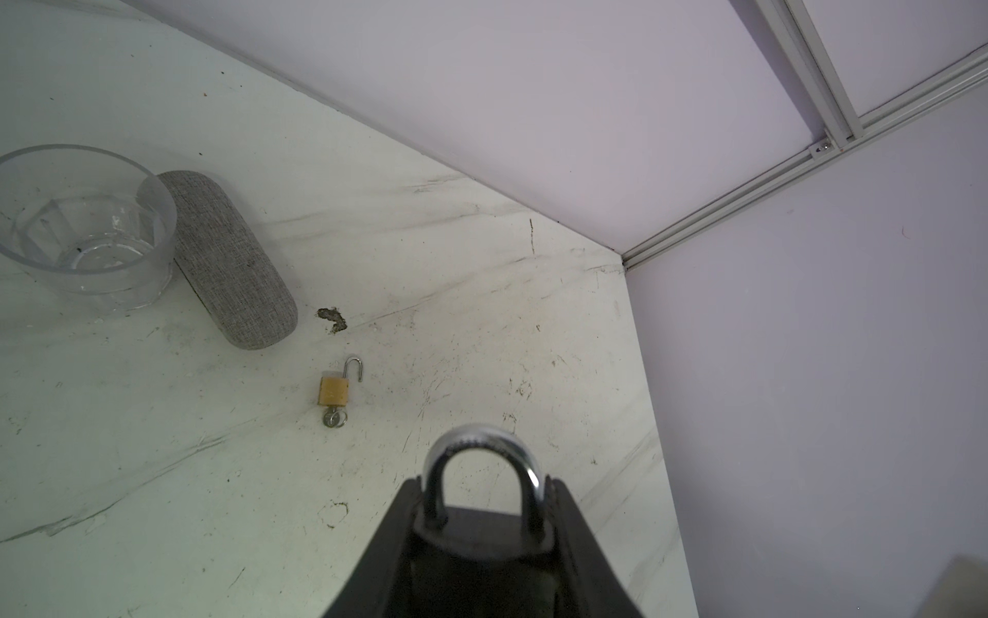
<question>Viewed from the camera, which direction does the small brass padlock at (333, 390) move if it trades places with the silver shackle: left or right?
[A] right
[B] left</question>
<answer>[A]</answer>
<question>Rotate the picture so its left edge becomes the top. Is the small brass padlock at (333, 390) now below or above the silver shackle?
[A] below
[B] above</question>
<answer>[B]</answer>
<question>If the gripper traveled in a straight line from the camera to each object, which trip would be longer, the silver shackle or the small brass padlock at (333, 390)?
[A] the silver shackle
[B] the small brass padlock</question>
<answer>[B]</answer>
